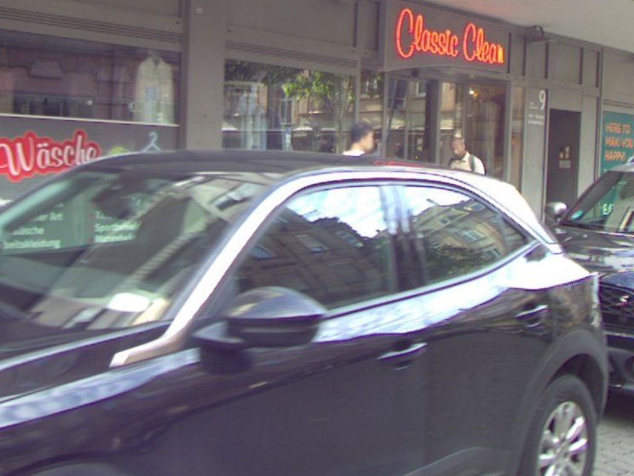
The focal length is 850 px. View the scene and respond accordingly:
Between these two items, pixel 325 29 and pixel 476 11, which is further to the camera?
pixel 476 11

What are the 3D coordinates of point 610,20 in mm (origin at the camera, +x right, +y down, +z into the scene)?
(4437, -3243, 13667)

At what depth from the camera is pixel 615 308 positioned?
219 inches

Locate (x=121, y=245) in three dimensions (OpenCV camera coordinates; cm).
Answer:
(-88, 3, 372)

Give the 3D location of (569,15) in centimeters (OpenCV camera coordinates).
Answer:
(372, -322, 1325)

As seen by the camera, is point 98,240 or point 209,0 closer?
point 98,240

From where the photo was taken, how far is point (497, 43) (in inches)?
500

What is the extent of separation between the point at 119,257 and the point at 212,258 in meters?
0.47

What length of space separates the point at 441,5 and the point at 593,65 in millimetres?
4797

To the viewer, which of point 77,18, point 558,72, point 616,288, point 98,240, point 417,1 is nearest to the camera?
point 98,240

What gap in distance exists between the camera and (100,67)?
935cm

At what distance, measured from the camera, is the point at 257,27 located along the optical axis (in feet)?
30.5

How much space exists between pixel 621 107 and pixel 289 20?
863cm

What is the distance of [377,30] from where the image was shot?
430 inches

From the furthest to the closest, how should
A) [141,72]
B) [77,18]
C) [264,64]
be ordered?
1. [264,64]
2. [141,72]
3. [77,18]

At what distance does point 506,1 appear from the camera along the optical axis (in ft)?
39.5

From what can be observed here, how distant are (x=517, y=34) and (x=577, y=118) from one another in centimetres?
251

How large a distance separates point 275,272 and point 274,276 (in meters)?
0.03

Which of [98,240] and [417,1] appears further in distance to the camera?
[417,1]

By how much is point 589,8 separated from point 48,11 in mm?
8378

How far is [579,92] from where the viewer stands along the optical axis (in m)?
14.9

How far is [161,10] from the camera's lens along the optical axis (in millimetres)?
8313

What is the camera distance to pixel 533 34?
13663 mm
